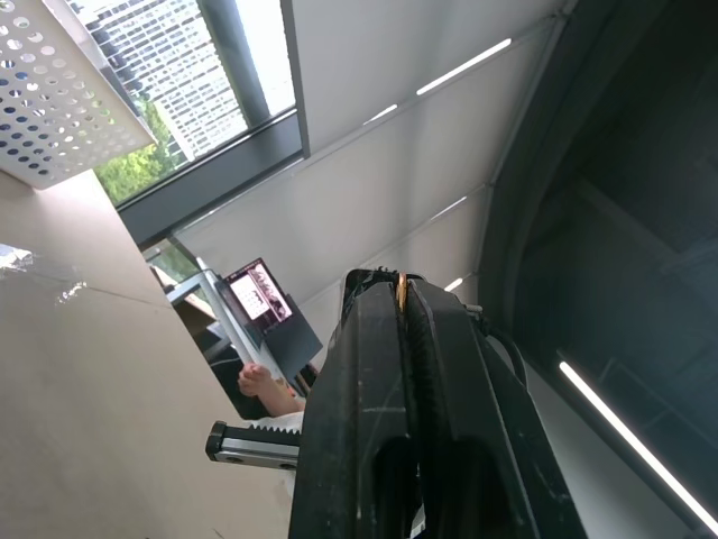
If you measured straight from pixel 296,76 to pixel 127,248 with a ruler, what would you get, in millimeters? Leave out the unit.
867
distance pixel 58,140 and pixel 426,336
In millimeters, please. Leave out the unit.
409
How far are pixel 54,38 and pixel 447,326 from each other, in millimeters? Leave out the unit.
356
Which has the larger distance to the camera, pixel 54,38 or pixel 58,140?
pixel 58,140
